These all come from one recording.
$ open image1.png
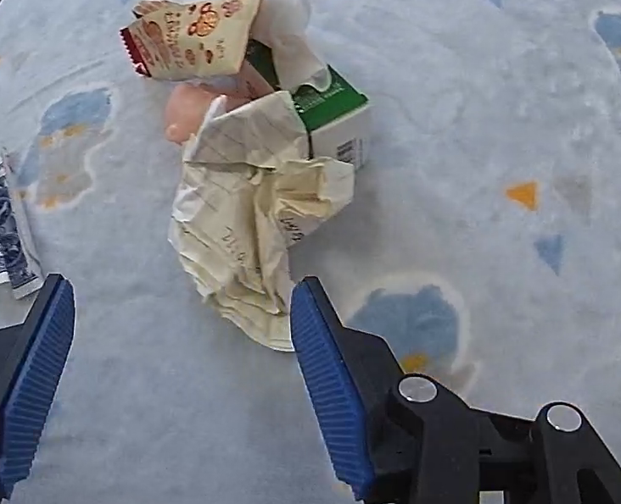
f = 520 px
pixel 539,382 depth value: 18.1 cm.
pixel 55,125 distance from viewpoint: 25.9 cm.
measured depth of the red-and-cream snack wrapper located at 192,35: 19.1 cm.
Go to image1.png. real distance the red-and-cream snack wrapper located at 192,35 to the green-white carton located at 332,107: 6.4 cm.
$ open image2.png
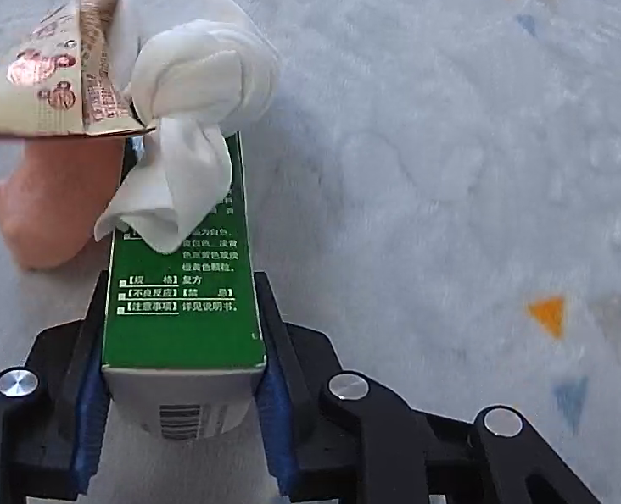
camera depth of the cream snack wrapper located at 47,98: 10.2 cm.
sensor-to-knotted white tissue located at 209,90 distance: 10.2 cm.
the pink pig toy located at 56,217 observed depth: 12.6 cm.
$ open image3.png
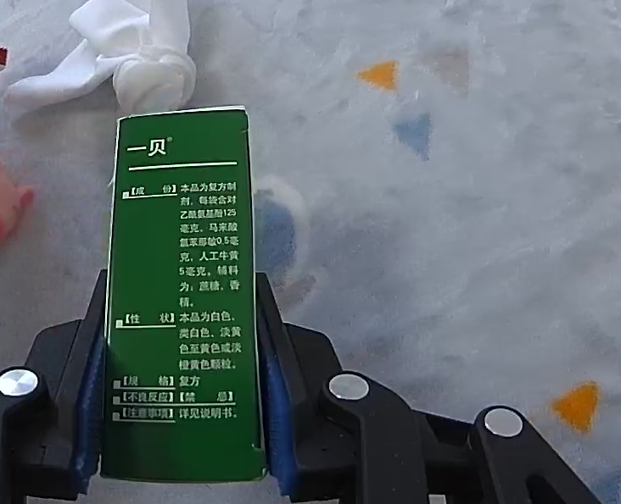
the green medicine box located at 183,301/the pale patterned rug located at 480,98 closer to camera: The green medicine box.
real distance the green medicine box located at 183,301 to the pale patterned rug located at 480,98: 13.1 cm.
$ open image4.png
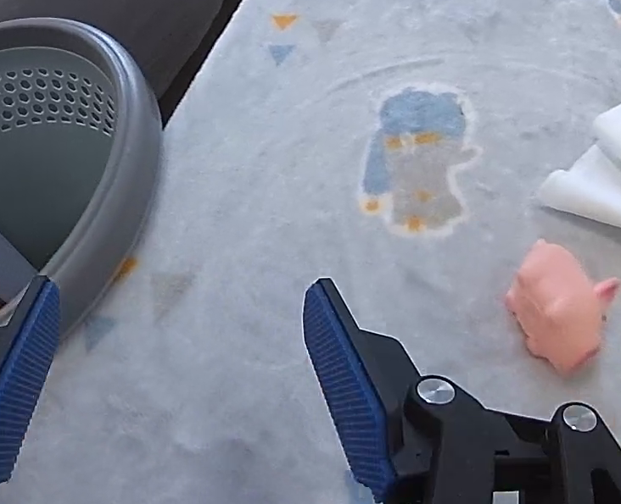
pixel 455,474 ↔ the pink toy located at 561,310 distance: 11.8 cm.
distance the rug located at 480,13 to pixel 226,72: 16.0 cm.
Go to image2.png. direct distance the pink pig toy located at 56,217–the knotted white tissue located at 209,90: 5.8 cm.
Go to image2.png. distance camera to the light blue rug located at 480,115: 19.2 cm.
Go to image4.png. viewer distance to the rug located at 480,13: 28.3 cm.
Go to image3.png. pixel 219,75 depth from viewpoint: 20.1 cm.
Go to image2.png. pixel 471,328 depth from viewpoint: 15.4 cm.
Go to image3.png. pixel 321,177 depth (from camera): 17.4 cm.
